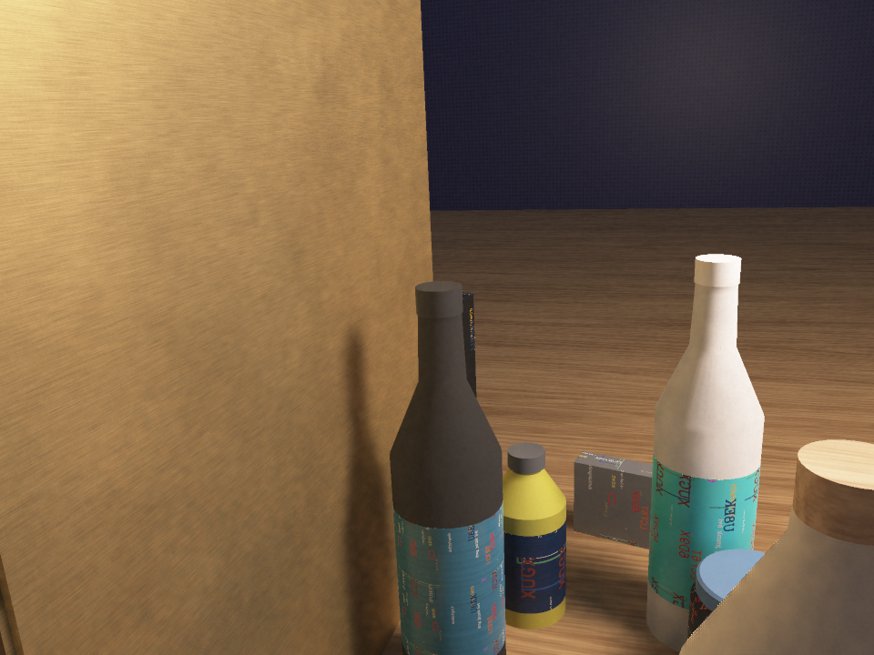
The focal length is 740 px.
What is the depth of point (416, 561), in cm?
49.2
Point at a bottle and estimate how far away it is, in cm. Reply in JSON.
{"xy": [447, 497], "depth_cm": 47.1}
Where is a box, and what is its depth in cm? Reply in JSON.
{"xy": [613, 498], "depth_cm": 71.0}
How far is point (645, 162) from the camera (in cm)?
293.4
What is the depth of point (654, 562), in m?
0.58
